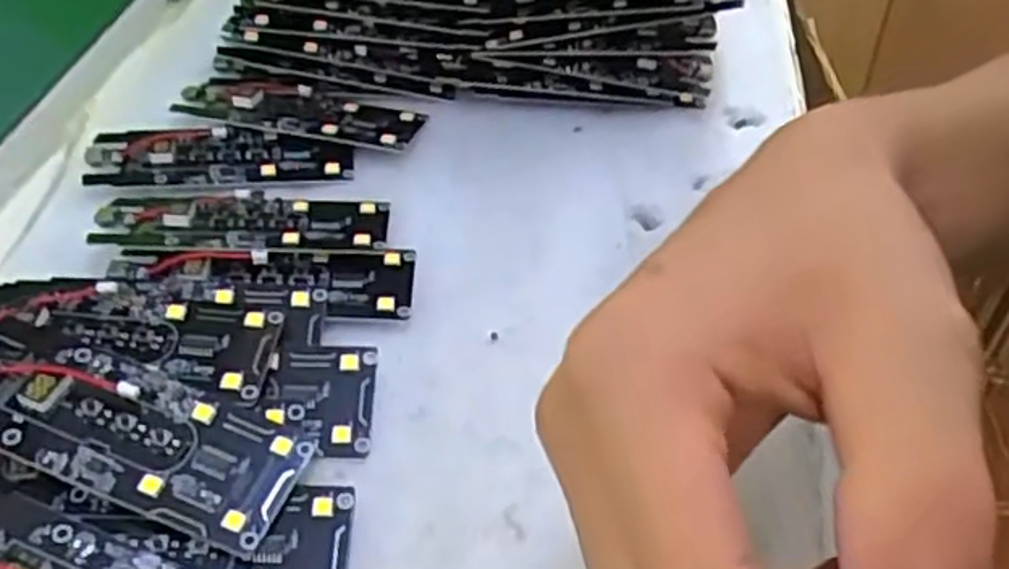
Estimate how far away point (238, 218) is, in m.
0.330
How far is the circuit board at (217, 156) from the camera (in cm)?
36.4
